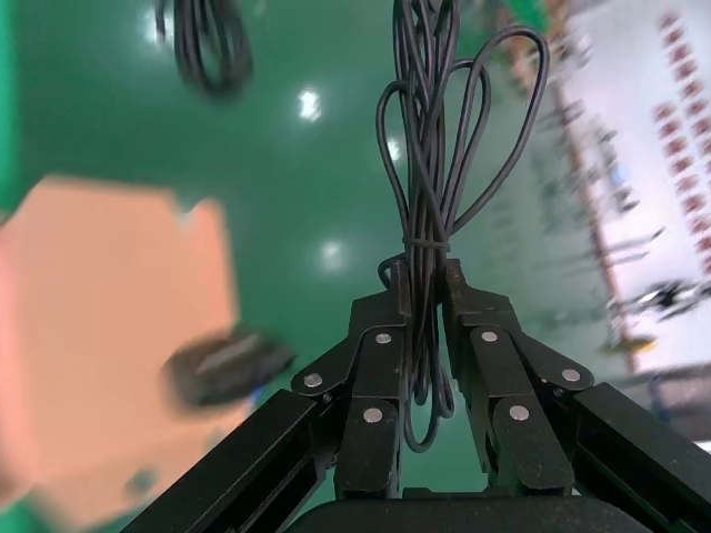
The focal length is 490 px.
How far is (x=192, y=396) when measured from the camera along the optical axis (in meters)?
0.555

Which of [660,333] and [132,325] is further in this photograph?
[660,333]

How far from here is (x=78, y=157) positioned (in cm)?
58.3

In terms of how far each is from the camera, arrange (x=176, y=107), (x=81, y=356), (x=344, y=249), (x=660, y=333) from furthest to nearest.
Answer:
(x=660, y=333), (x=344, y=249), (x=176, y=107), (x=81, y=356)

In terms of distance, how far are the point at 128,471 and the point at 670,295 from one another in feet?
15.301

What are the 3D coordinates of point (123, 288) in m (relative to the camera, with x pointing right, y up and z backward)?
(-0.242, -0.023, -0.530)

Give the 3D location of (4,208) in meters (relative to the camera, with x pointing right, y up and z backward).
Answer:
(-0.346, 0.058, -0.508)

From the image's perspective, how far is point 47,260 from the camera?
0.480 m

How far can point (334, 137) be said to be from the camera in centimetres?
104.1

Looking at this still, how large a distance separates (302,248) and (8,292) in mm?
462

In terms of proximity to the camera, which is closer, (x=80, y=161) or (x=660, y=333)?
(x=80, y=161)

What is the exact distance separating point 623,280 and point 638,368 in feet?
2.629

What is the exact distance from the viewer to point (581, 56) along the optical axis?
4.484 meters

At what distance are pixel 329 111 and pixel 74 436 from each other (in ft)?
2.613

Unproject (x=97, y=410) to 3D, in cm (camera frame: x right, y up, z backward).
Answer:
(-24.5, -13.7, -47.9)

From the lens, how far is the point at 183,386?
548 mm

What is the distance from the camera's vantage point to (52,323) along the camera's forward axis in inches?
18.49

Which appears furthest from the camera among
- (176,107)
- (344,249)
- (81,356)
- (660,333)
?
(660,333)

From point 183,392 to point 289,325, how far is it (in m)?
0.250

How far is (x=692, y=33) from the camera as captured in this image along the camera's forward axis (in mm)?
4085

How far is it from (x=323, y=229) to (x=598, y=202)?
418.3 centimetres

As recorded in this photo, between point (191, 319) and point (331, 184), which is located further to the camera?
point (331, 184)

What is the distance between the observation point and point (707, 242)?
3.959 m
